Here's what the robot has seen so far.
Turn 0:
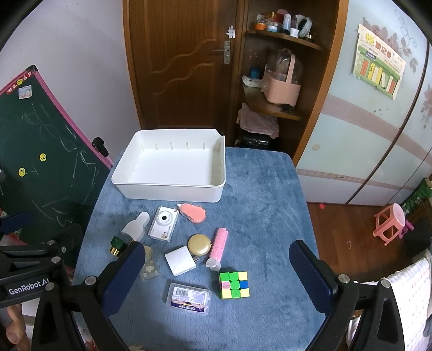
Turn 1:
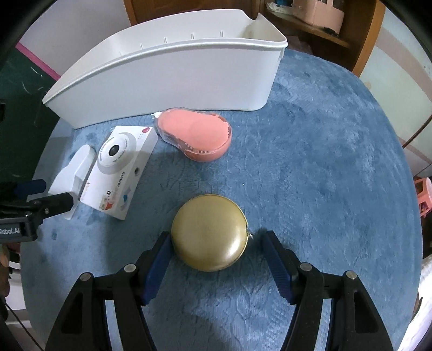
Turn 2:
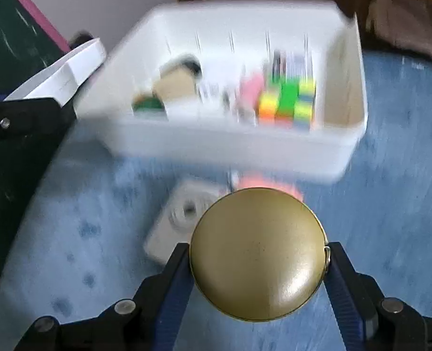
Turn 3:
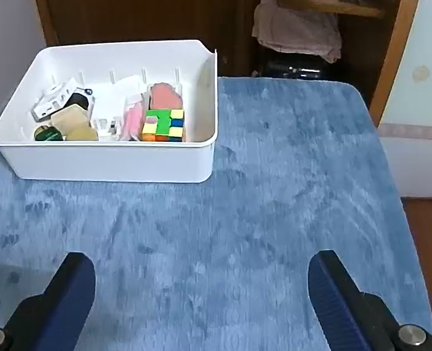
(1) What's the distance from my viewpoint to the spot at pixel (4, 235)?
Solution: 0.463 m
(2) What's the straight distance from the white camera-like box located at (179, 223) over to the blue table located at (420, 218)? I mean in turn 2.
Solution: 0.239 m
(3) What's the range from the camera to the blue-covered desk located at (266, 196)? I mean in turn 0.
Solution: 0.493 m
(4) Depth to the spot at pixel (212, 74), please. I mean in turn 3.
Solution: 0.586 m
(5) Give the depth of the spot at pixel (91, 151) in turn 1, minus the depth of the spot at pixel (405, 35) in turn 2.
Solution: -0.568 m
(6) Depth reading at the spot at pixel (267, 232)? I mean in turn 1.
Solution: 0.110 m
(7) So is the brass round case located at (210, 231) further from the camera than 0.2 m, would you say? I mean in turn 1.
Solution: no
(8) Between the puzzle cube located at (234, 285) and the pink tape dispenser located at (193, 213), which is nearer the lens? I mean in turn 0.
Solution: the puzzle cube
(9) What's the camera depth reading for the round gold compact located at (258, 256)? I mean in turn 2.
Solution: 0.105 m
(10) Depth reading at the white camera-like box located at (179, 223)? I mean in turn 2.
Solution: 0.271 m
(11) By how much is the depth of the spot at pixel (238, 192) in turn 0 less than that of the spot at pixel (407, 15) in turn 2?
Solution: 0.240 m
